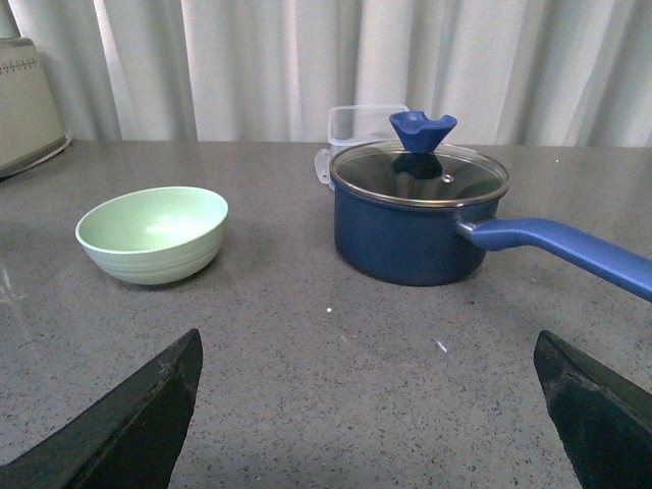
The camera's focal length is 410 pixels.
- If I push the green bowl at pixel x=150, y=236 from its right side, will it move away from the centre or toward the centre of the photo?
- away from the centre
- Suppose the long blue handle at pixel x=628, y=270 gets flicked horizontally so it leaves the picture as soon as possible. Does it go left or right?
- right
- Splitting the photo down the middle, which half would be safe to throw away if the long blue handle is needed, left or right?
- left
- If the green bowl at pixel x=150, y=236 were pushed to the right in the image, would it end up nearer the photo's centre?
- yes
